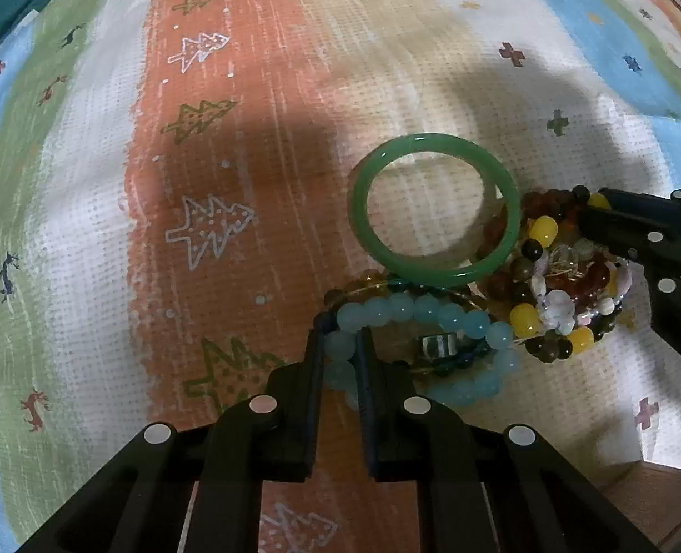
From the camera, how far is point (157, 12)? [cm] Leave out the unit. 17.7
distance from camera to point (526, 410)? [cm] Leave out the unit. 12.4
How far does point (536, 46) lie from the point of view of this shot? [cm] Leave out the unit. 16.1
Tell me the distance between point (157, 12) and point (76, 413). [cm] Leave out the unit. 27.9
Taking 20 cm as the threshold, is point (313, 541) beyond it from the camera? No
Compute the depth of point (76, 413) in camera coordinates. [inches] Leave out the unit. 4.7
